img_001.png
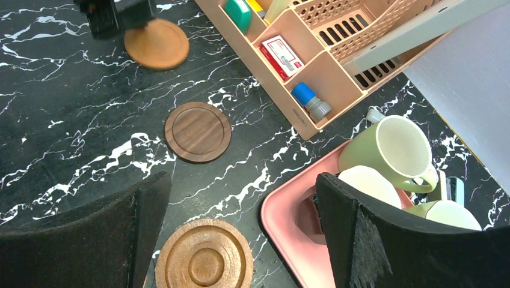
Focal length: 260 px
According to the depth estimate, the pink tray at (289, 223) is 35cm from the camera.
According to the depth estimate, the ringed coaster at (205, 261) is 30cm from the camera.
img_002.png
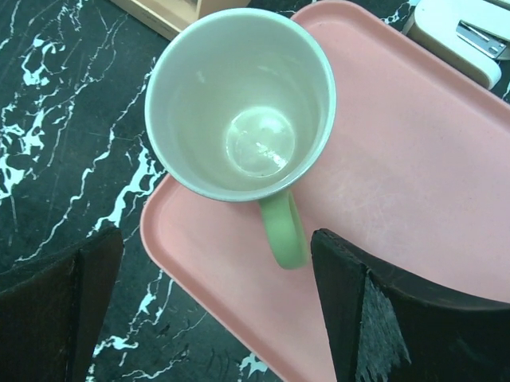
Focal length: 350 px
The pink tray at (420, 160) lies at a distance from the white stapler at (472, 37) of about 8cm.
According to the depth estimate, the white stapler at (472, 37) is 21cm from the camera.
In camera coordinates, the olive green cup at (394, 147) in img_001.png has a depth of 34cm.
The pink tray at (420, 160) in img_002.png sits 23cm from the camera.
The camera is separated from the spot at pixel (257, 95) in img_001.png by 41cm.
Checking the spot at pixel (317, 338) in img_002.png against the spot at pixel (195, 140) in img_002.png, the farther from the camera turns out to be the spot at pixel (317, 338) in img_002.png.
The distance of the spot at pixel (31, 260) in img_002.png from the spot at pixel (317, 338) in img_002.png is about 23cm.
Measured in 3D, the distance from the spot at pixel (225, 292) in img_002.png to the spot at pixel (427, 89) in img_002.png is 19cm.
